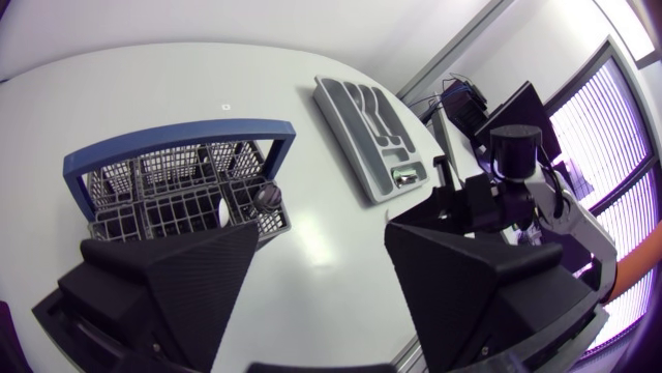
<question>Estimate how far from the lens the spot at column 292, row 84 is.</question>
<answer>Approximately 61.1 cm</answer>
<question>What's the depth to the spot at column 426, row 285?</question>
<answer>Approximately 7.0 cm</answer>
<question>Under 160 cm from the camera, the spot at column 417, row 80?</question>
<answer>Yep</answer>
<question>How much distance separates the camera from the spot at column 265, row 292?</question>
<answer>Approximately 31.1 cm</answer>
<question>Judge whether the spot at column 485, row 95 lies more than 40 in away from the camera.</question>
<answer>Yep</answer>
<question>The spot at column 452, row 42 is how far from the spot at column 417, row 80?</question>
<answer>Approximately 23.2 cm</answer>
